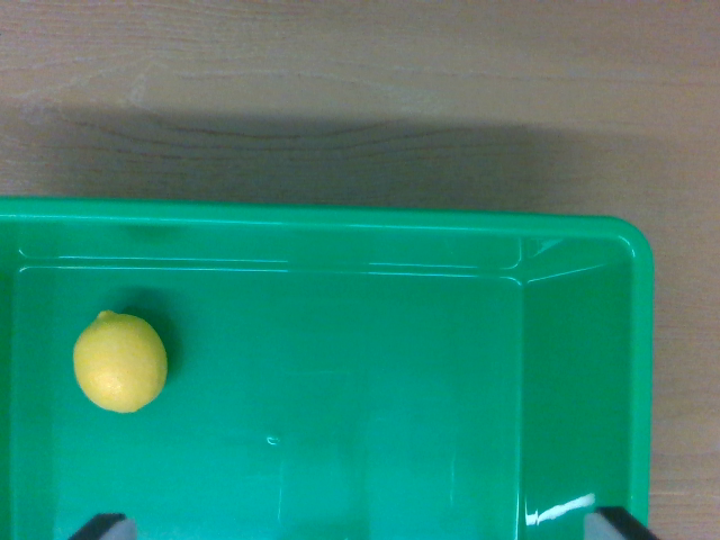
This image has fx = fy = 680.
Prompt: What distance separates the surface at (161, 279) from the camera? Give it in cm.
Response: 46

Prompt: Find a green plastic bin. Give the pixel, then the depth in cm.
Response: (578, 336), 41 cm

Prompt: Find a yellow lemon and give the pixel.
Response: (119, 361)

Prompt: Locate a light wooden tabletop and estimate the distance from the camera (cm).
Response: (360, 90), 47 cm

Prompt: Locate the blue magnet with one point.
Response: not visible

